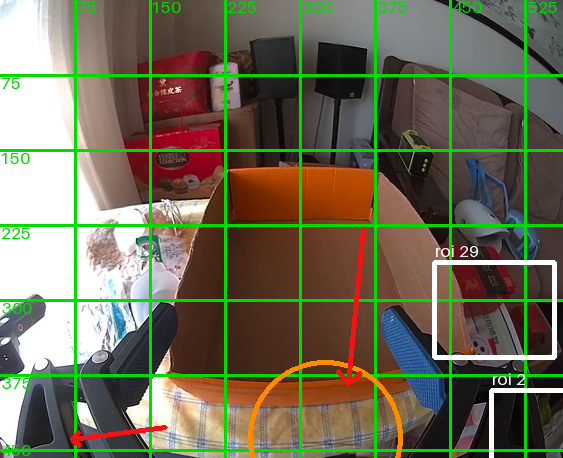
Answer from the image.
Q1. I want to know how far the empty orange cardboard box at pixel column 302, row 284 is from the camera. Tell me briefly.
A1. Around 31.1 centimetres.

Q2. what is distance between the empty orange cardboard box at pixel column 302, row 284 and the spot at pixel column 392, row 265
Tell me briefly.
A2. I'd say 13.1 centimetres.

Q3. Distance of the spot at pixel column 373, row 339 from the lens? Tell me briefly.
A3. About 24.7 centimetres from the camera.

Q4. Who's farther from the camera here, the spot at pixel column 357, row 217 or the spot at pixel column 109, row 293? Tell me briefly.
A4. That's the spot at pixel column 357, row 217.

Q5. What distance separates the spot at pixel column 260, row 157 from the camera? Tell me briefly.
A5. I'd say 89.2 centimetres.

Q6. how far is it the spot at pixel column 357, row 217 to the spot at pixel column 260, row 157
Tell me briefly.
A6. Close to 58.7 centimetres.

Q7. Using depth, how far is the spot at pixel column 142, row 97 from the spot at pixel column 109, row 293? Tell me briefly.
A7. About 66.7 centimetres.

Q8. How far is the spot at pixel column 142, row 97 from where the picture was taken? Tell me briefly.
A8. Somewhere near 61.9 centimetres.

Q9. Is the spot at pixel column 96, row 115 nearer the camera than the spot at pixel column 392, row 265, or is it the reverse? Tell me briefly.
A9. Closer: the spot at pixel column 392, row 265

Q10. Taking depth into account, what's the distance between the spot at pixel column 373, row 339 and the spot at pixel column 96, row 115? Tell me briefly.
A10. Just about 70.0 centimetres.

